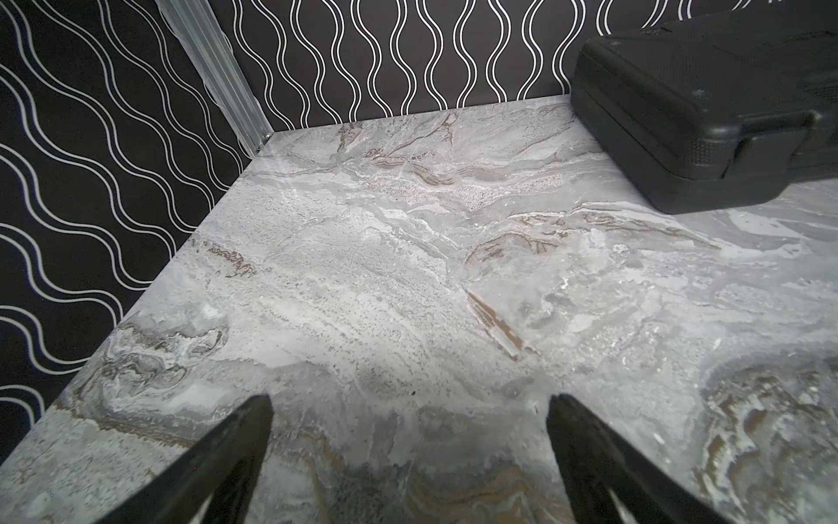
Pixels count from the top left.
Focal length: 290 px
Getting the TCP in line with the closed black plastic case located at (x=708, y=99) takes 7.2 inches right and 3.3 inches up.
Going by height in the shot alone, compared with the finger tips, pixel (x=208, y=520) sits lower.
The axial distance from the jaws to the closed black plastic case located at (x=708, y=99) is 5.4 inches.
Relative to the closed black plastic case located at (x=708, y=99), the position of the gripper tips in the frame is lower.
